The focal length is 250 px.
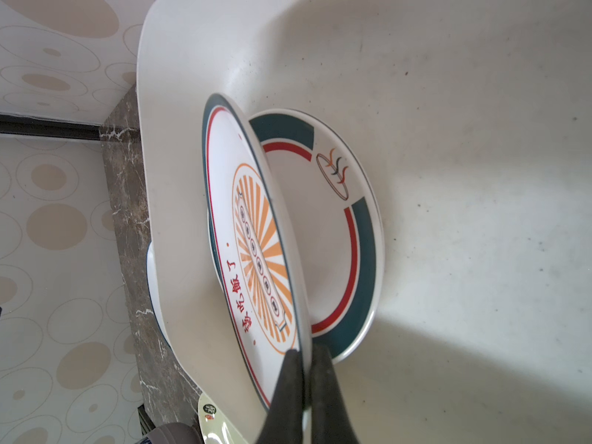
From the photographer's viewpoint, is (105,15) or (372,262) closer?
(372,262)

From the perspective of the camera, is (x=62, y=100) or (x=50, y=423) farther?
(x=50, y=423)

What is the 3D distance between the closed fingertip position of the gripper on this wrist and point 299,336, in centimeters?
1.6

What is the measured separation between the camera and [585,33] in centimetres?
8.5

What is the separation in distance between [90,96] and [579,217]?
695 millimetres

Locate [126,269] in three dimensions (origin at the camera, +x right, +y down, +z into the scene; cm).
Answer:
(-41.1, 10.7, 63.0)

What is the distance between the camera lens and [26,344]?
59.9 centimetres

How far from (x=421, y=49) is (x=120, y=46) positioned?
423 mm

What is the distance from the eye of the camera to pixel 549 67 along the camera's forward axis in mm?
92

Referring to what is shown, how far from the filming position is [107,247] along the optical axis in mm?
705

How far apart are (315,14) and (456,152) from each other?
123mm

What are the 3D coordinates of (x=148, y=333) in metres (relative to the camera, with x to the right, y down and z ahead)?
(-0.325, 0.231, 0.572)

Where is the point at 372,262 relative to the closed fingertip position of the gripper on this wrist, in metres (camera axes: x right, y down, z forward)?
(0.042, -0.027, 0.053)

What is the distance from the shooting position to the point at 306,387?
0.080m

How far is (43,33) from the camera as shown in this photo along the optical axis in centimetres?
33.3

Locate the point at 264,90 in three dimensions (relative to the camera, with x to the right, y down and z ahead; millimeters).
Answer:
(-25, -101, 206)

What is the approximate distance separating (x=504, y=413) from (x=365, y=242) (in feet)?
0.346

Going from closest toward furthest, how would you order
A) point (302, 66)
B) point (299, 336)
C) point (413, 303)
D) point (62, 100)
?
point (299, 336), point (413, 303), point (302, 66), point (62, 100)

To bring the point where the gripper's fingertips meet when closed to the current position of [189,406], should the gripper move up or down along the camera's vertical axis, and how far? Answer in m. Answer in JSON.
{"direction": "down", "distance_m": 0.258}

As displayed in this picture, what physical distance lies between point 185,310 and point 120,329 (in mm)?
659

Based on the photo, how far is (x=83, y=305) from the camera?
670 mm

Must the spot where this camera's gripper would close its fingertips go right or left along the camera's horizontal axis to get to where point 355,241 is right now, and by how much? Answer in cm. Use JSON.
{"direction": "right", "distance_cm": 3.4}

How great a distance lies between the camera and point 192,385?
1.400ft

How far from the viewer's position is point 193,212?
0.762ft

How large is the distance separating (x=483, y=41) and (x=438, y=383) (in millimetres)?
168

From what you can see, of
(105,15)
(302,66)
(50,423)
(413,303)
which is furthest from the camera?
(50,423)

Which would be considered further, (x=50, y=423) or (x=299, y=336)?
(x=50, y=423)
